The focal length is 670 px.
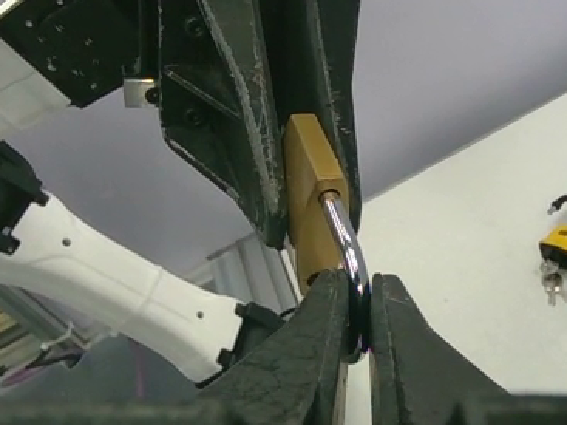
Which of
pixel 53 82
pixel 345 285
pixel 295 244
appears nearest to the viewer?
pixel 345 285

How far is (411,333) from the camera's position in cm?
10.3

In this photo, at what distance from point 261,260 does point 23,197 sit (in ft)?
1.261

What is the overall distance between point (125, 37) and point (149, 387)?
1.874 ft

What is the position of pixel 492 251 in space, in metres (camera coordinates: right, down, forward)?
(0.227, 0.042, 0.709)

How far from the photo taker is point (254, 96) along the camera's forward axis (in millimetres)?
181

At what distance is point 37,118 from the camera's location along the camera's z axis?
1.294 feet

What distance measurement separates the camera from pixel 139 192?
2.736 feet

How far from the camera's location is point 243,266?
2.861 ft

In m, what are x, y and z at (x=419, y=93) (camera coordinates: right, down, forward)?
(0.172, -0.150, 0.831)

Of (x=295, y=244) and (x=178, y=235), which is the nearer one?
(x=295, y=244)

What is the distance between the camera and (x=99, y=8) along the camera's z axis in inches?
12.13

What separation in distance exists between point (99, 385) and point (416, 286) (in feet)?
1.330

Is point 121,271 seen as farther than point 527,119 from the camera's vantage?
No

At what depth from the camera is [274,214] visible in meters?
0.175

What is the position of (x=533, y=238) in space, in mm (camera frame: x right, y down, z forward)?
(270, 28, 695)

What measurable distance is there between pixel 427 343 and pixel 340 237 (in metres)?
0.057

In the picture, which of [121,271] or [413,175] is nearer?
[121,271]

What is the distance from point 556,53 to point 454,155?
7.61 inches

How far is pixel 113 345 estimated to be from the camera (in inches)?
34.87

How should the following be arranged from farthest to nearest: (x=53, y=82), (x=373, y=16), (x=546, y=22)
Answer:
(x=546, y=22)
(x=373, y=16)
(x=53, y=82)

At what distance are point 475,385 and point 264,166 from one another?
104mm

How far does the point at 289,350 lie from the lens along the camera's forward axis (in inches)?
3.85
